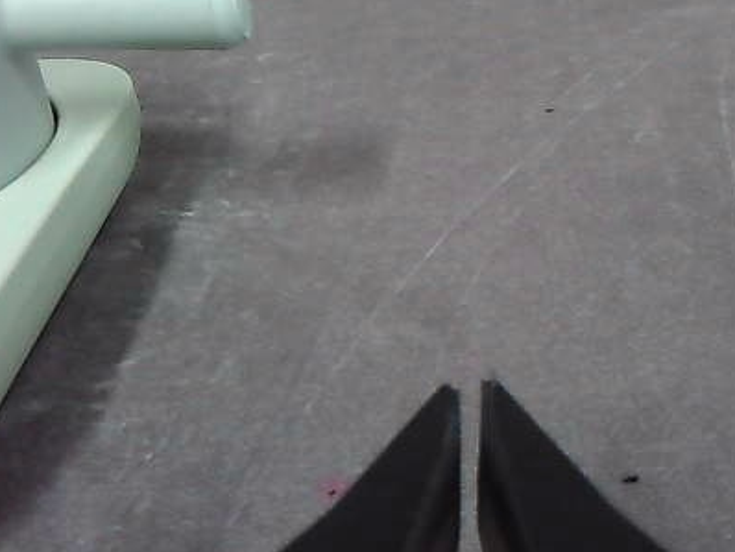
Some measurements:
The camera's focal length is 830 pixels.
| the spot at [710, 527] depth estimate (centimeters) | 23.4 |
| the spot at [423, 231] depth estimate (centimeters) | 36.4 |
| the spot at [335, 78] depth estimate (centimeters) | 49.8 |
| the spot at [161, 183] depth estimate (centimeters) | 41.7 |
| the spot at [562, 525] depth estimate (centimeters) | 8.2 |
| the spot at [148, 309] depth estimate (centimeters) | 34.1 |
